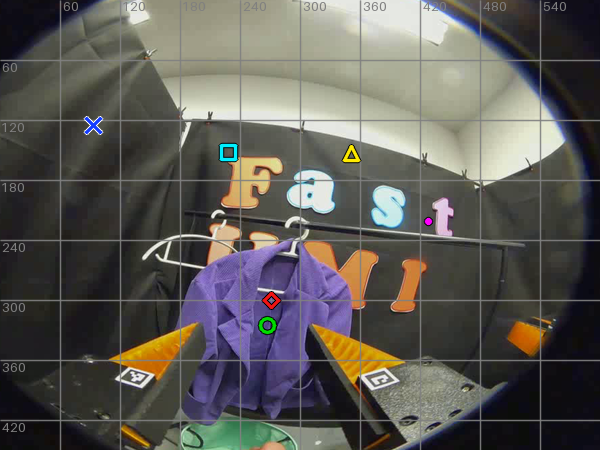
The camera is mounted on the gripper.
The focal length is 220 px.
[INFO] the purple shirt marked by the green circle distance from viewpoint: 17.8 inches
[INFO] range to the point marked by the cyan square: 40.4 inches
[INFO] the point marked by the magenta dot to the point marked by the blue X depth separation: 26.2 inches
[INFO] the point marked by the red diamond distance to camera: 18.3 inches
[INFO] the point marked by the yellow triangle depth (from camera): 42.0 inches
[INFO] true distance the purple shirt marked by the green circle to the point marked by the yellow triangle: 39.0 inches
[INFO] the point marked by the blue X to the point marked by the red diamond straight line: 31.1 inches
